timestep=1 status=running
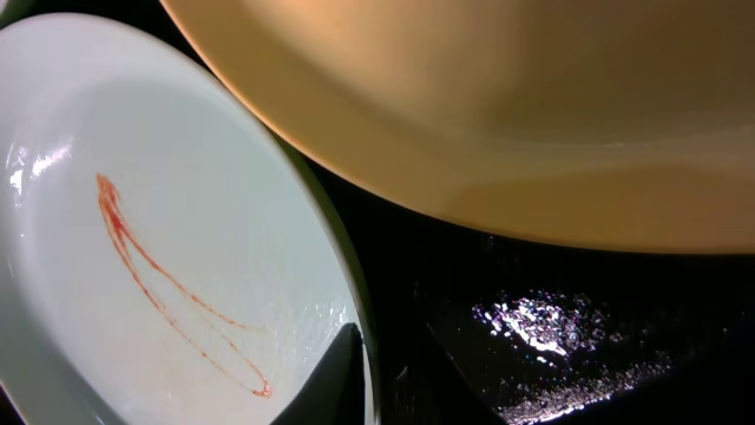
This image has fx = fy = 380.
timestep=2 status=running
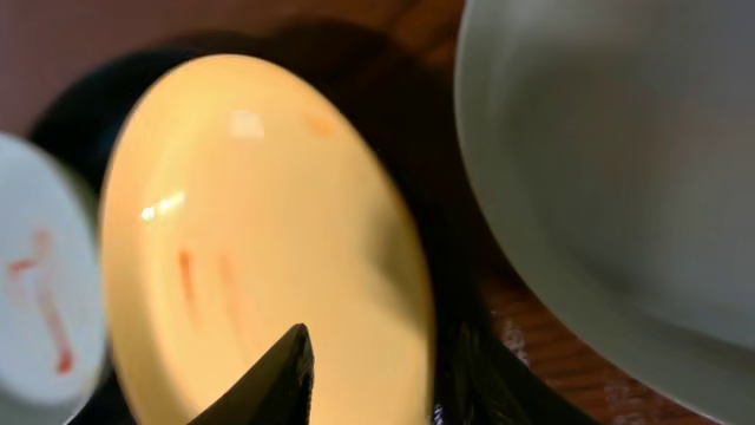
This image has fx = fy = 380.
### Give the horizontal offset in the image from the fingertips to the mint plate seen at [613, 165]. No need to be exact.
right 3in

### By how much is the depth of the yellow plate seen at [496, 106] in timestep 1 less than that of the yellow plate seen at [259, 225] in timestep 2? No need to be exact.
3in

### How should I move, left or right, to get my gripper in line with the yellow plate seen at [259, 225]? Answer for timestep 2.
left

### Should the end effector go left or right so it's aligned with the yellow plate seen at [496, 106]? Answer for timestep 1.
right

